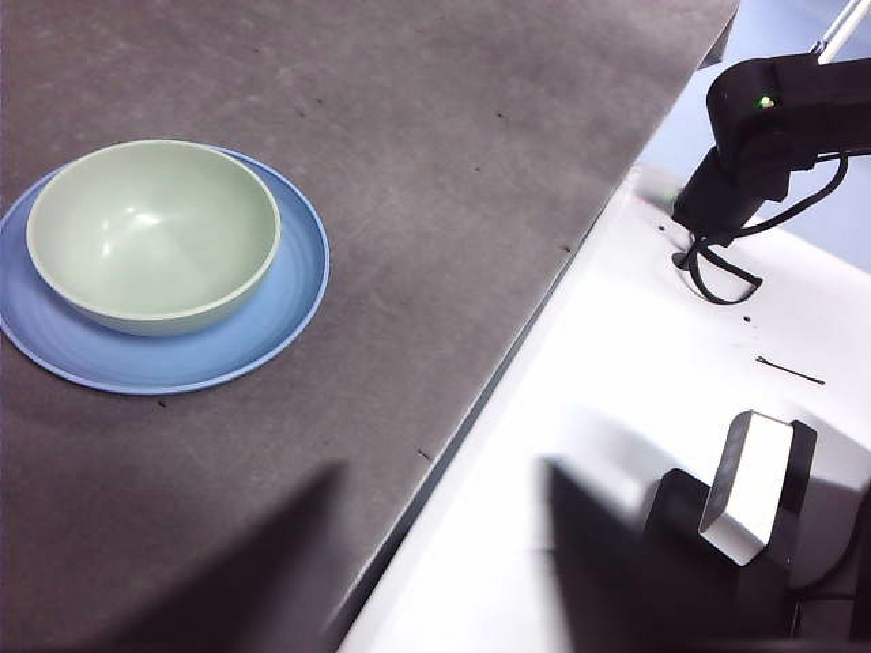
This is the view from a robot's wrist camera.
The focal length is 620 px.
Which side of the image is free of the blue plate at (71, 346), left or right? Right.
Going by the picture, should the white platform be shifted left or right to make it more off-centre? Right.
